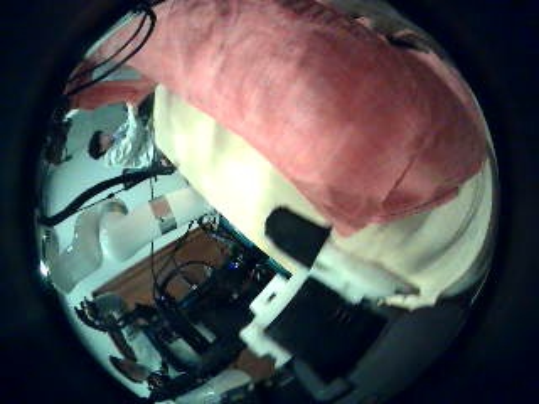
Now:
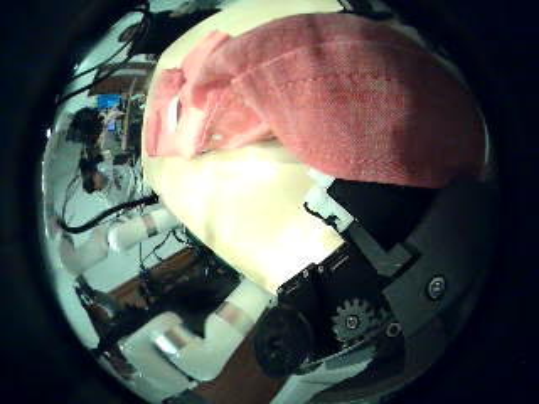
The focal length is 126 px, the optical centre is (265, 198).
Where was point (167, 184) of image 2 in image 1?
[196, 147]
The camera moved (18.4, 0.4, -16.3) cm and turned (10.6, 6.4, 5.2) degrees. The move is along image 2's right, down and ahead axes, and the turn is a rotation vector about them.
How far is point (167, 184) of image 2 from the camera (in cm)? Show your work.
In image 1: (196, 147)
Lens distortion: too large to triangulate
Depth: about 38.8 cm
